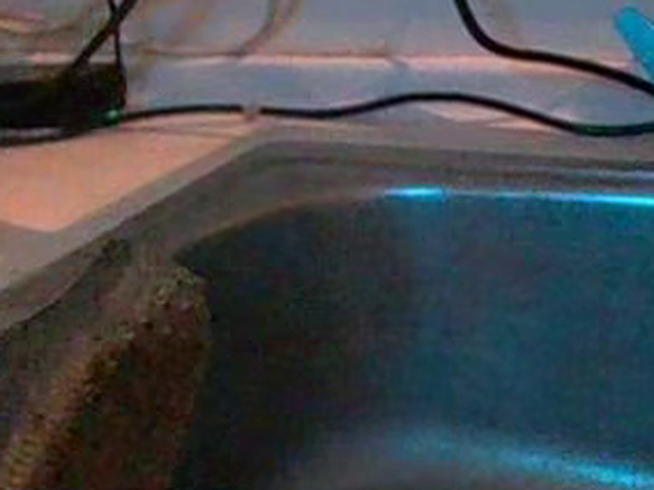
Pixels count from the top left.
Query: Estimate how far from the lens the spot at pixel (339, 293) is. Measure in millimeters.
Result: approximately 487 mm
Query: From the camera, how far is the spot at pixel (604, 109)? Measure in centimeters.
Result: approximately 49.8 cm
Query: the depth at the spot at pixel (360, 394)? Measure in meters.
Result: approximately 0.505 m
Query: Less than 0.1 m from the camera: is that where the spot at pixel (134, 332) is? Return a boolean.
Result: true
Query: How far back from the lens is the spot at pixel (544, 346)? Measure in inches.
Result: approximately 18.5 in
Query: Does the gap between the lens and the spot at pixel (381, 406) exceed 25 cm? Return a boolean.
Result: true
